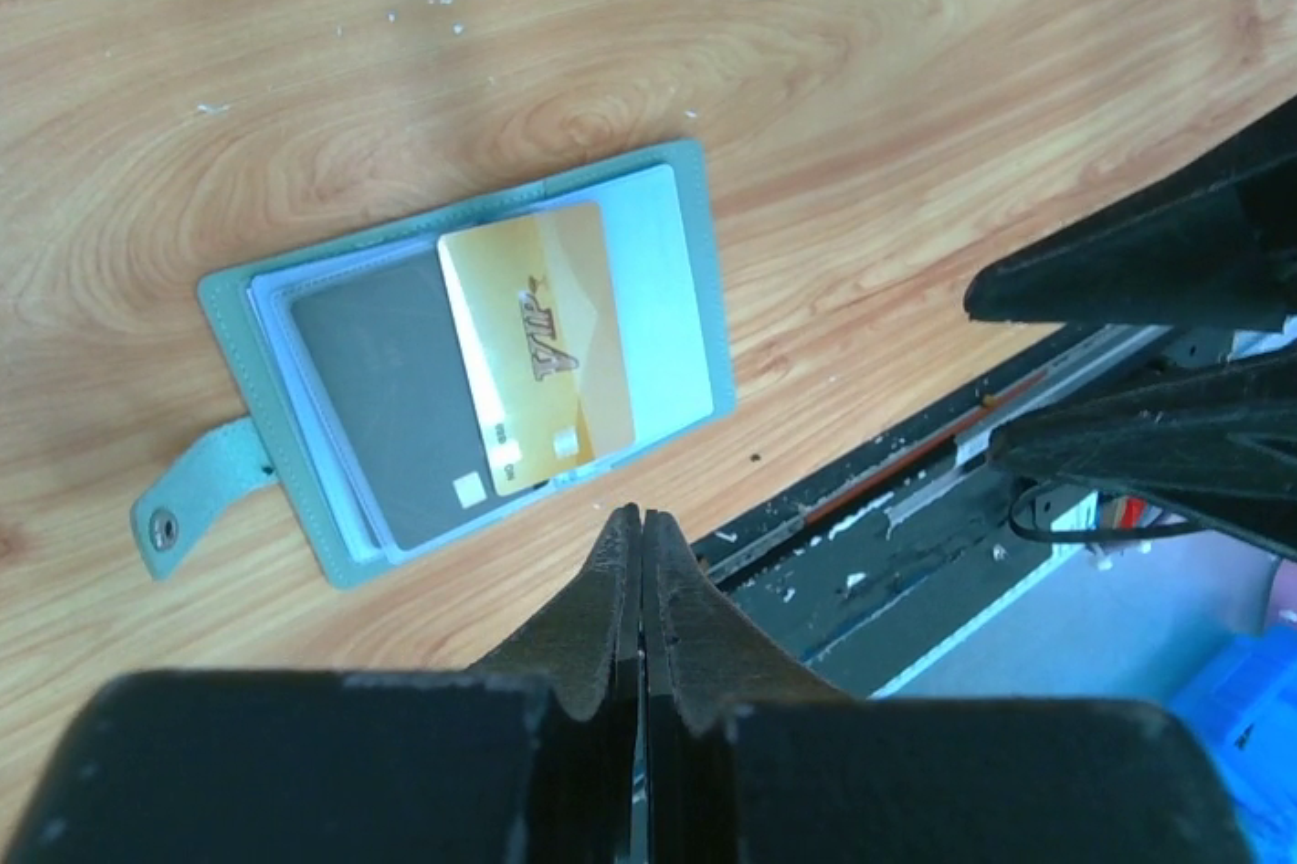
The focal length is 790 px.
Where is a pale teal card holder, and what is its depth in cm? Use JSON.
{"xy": [251, 453], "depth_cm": 22.5}
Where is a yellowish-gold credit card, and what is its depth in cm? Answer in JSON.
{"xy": [525, 265], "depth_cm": 24.1}
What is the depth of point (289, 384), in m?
0.22
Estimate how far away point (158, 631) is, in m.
0.23
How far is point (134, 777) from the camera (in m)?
0.03
